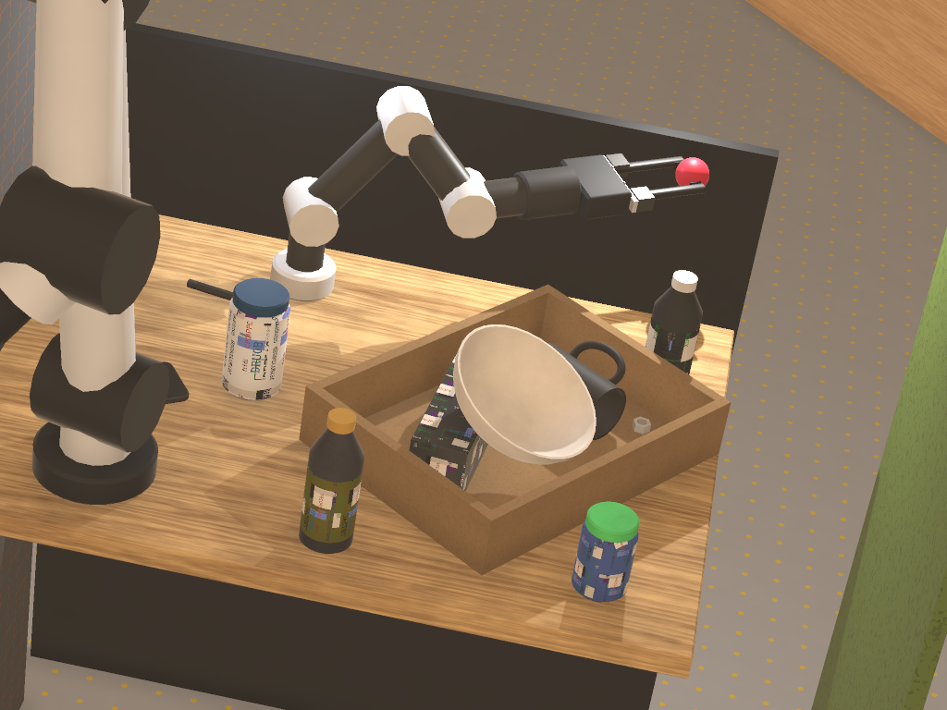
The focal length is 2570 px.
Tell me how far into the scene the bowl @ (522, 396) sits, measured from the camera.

2.95 m.

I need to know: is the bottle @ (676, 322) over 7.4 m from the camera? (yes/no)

No.

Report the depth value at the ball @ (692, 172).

3.21 m.

